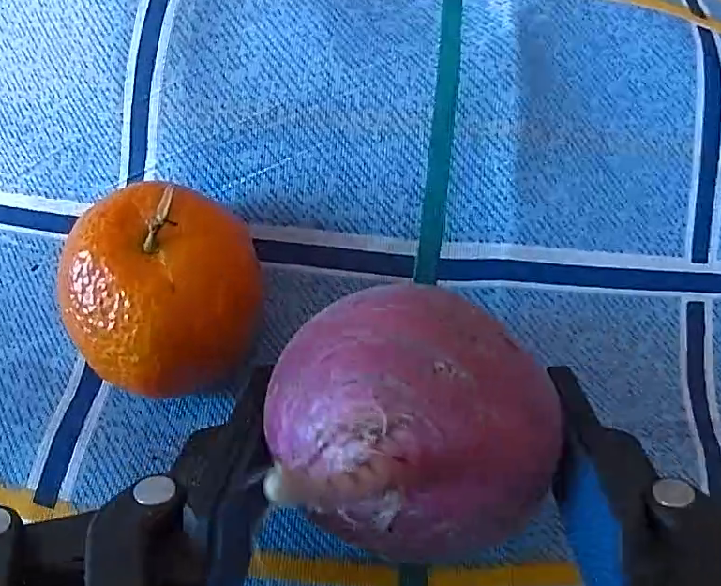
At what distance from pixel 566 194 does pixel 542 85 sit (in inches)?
1.14

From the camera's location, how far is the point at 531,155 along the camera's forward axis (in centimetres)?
13.6

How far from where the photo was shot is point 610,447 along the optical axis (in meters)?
0.09

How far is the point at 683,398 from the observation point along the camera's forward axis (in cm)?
13.4

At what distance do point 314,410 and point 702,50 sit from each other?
0.461 feet

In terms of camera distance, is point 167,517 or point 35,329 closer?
point 167,517

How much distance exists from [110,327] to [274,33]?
3.27 inches

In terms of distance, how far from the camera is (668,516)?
0.07 meters

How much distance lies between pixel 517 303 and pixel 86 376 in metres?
0.11

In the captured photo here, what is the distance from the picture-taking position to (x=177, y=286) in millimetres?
106

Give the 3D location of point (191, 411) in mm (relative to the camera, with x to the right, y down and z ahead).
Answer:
(-38, 27, 126)

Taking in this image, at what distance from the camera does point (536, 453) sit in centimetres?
8.2

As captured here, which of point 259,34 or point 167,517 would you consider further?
point 259,34

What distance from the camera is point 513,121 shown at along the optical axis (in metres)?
0.14

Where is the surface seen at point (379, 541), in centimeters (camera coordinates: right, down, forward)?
(0.2, 3.7, 8.1)

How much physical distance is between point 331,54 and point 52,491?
0.404ft

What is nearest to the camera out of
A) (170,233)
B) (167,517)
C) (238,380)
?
(167,517)

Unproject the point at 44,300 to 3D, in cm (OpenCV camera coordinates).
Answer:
(-8.5, 0.4, 13.9)

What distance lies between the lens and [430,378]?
81mm

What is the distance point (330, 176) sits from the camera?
13.9 cm

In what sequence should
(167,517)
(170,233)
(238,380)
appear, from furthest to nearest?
(238,380)
(170,233)
(167,517)

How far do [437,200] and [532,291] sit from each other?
0.03 meters

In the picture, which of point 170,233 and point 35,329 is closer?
point 170,233
